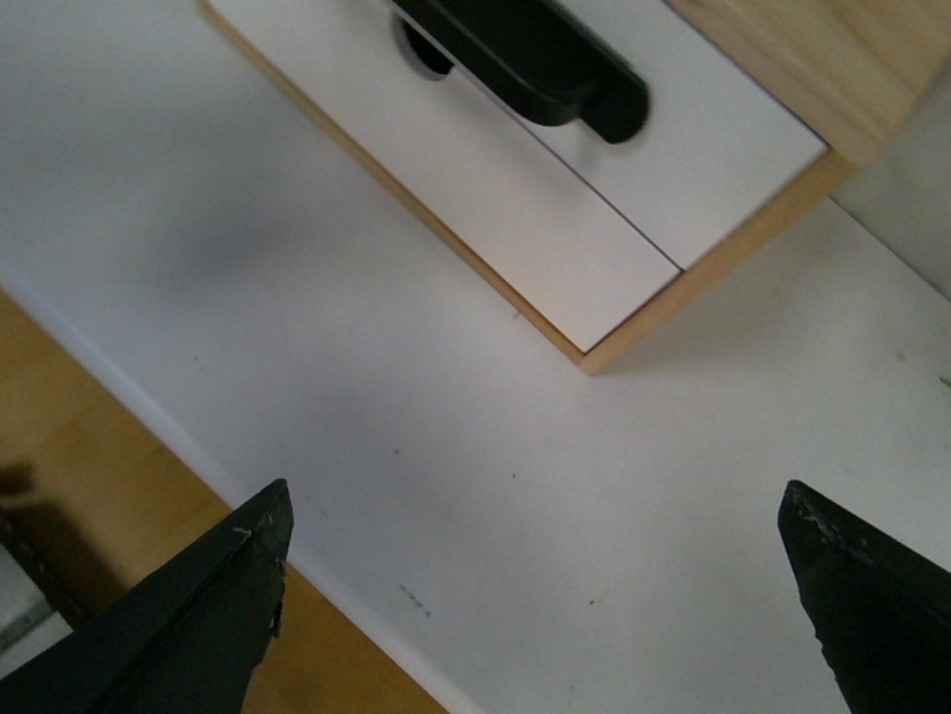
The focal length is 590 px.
Operator: The drawer at <713, 134> closer than 13 centimetres to the fingertips? Yes or no?
Robot: No
